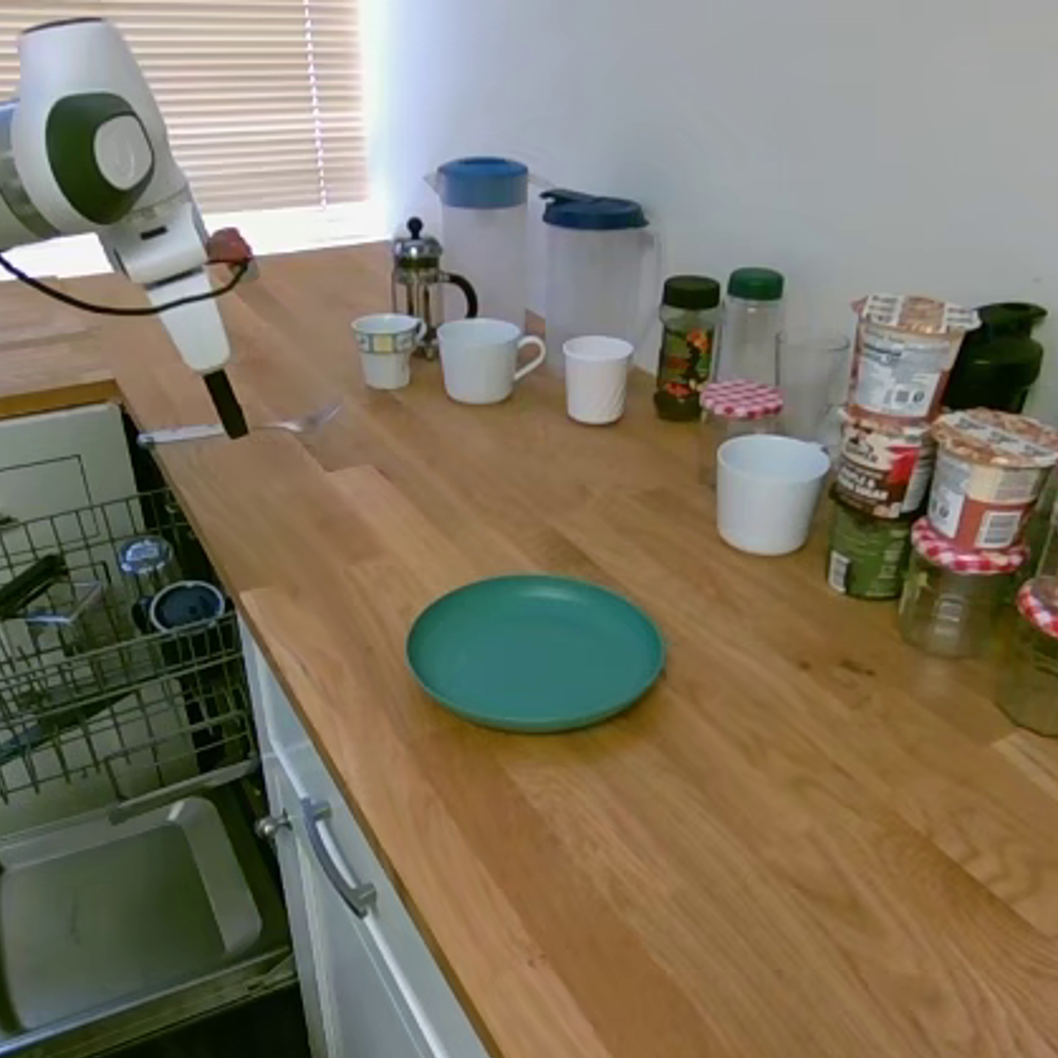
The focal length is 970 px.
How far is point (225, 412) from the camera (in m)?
0.924
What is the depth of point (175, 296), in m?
0.777
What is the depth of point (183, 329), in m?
0.787
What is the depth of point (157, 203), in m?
0.783
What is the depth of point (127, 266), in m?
0.762
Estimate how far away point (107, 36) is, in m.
0.729
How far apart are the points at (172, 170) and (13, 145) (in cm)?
14.8
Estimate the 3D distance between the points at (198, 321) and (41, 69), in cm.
19.7
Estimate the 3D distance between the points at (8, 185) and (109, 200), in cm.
6.5
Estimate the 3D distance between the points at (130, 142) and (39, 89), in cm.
6.4
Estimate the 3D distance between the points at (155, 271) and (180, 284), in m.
0.021
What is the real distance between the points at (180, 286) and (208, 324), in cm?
3.5
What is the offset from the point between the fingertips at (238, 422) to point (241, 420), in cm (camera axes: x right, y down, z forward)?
0.6, 0.0, -1.2
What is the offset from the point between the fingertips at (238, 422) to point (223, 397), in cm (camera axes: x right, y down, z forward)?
-0.4, -1.7, -3.6
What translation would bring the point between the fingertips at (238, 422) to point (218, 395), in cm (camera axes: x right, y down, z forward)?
-0.8, -1.9, -3.9
